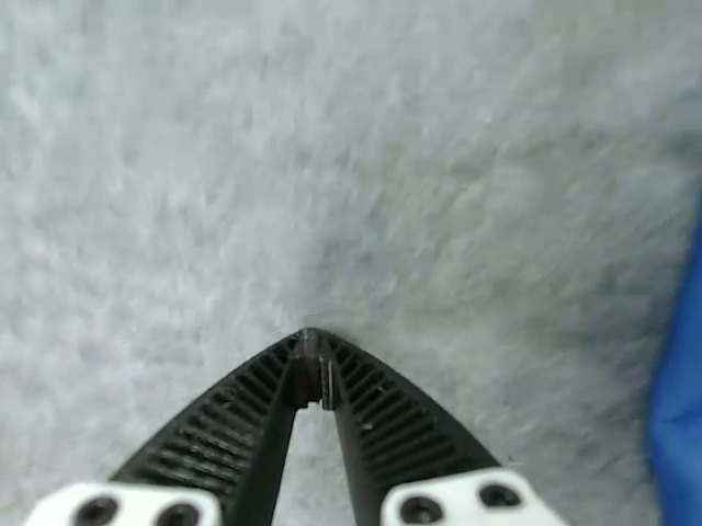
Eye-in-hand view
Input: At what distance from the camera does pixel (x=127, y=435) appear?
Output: 13.6 centimetres.
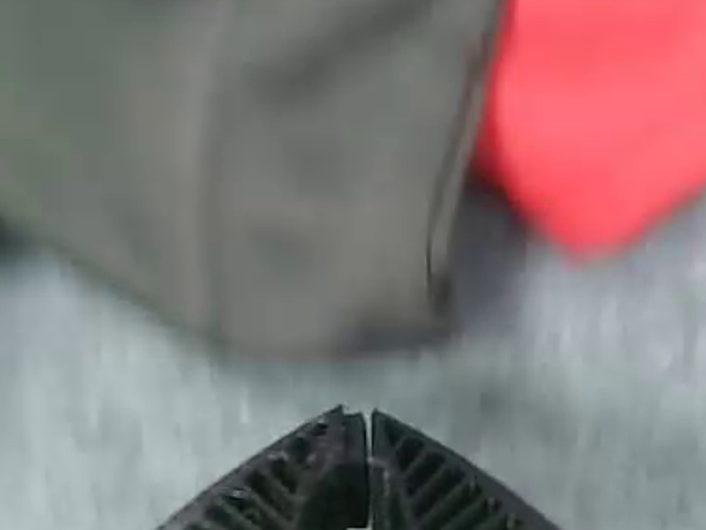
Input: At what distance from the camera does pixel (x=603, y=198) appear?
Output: 14.1 centimetres.
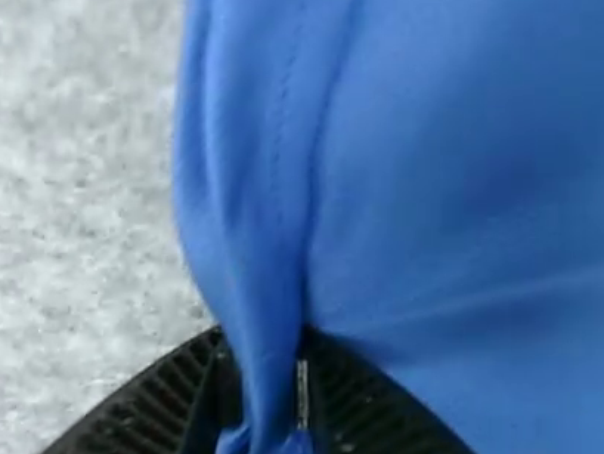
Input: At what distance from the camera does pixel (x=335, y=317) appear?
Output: 11.0 centimetres.
